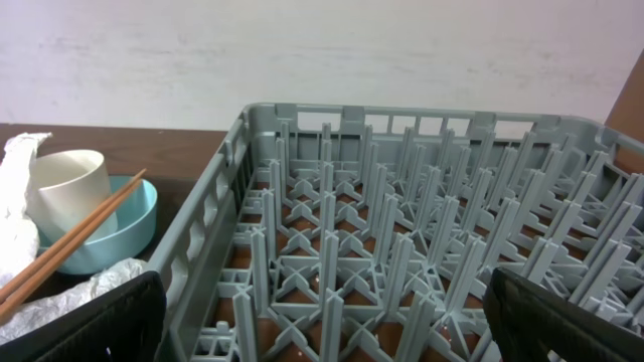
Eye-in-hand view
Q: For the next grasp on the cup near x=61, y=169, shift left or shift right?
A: left
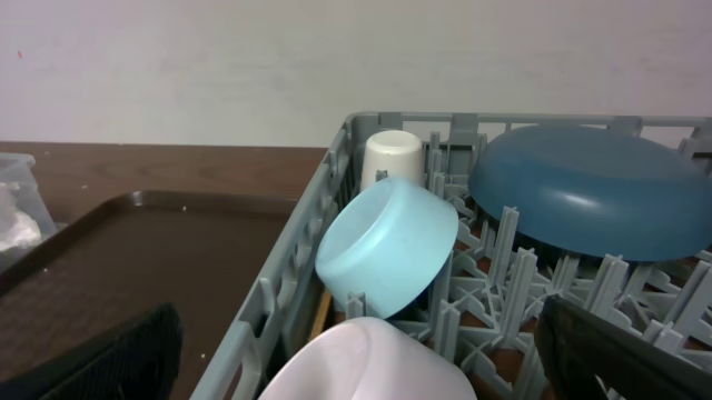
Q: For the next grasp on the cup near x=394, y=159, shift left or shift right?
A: right
